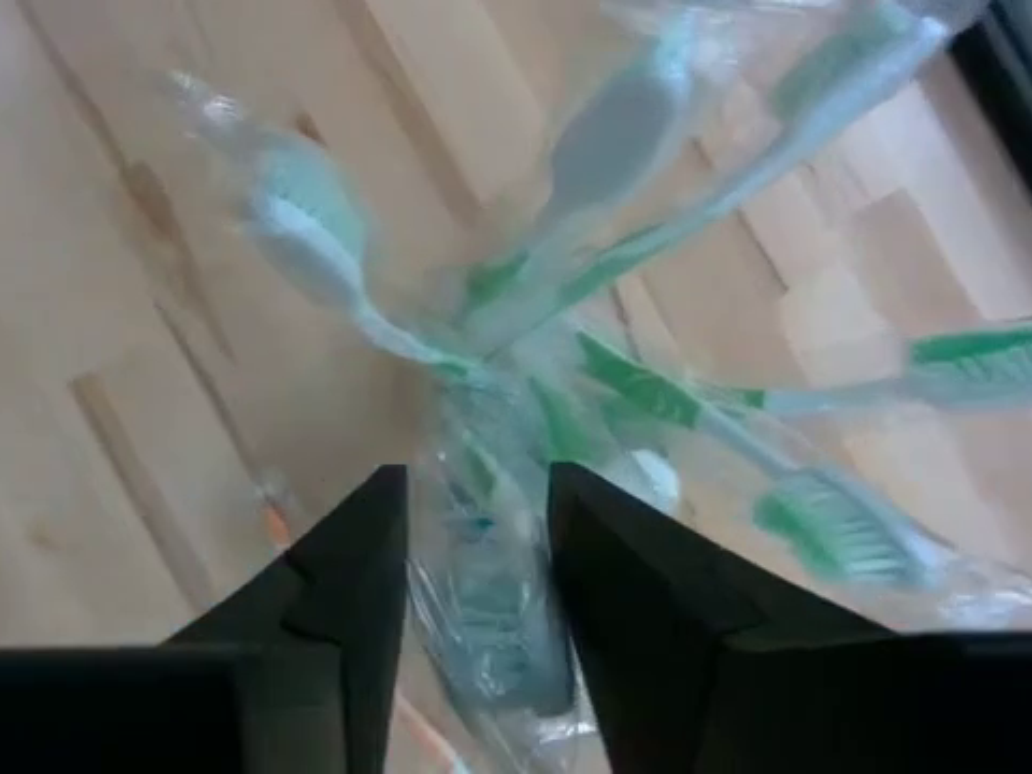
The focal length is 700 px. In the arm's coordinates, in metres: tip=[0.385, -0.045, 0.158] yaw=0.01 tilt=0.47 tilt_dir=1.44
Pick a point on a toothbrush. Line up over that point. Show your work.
Toothbrush: pixel (850, 74)
Going straight down, the gripper lands at: (422, 473)
Error right in the picture ≈ 0.076 m
Error up in the picture ≈ 0.082 m
Picture right, in the arm's axes = (cos(yaw), sin(yaw)) = (cos(0.01), sin(0.01)) = (1.000, 0.010)
Picture up, in the arm's axes = (-sin(yaw), cos(yaw)) = (-0.010, 1.000)
Move = error right × picture right + error up × picture up = 0.076 × (1.000, 0.010) + 0.082 × (-0.010, 1.000) = (0.075, 0.083) m
Goal = tip + move = (0.385, -0.045) + (0.075, 0.083) = (0.460, 0.038) m
Length of the move = √(0.075² + 0.083²) = 0.112 m
Lined up before the move (within 0.02 m)? 0.112 ≥ 0.02, so no
